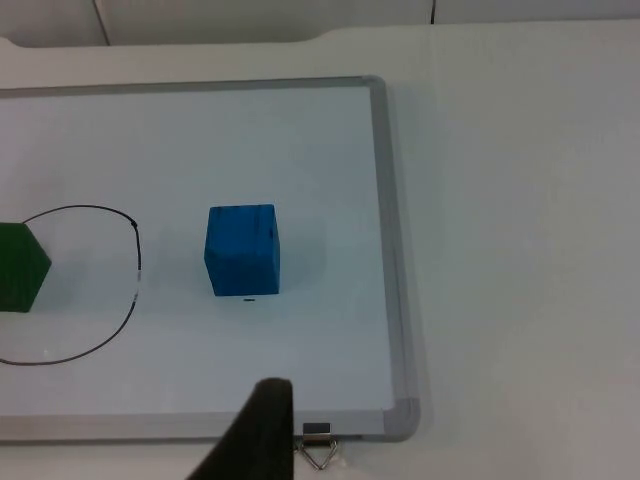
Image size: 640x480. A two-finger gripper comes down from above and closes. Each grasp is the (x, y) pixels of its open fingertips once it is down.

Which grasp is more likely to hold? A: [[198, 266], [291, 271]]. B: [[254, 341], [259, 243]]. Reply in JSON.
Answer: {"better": "A", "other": "finger_hits_object"}

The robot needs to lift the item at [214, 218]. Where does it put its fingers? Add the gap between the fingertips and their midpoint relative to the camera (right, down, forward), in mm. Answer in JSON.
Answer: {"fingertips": [[199, 257], [292, 254]], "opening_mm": 70, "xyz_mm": [-55, -1, 459]}

